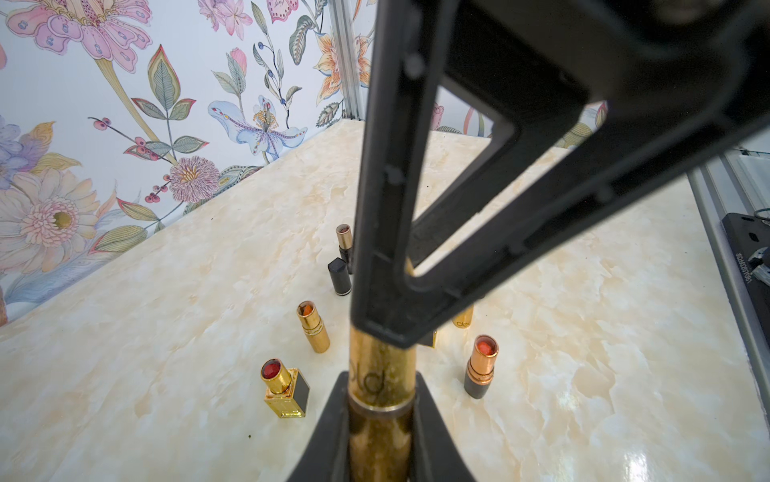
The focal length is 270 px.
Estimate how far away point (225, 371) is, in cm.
27.0
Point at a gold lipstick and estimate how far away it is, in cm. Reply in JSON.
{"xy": [309, 315], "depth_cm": 24.1}
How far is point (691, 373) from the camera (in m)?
0.229
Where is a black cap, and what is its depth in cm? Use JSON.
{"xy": [341, 283], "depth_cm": 31.4}
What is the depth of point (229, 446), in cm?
22.3
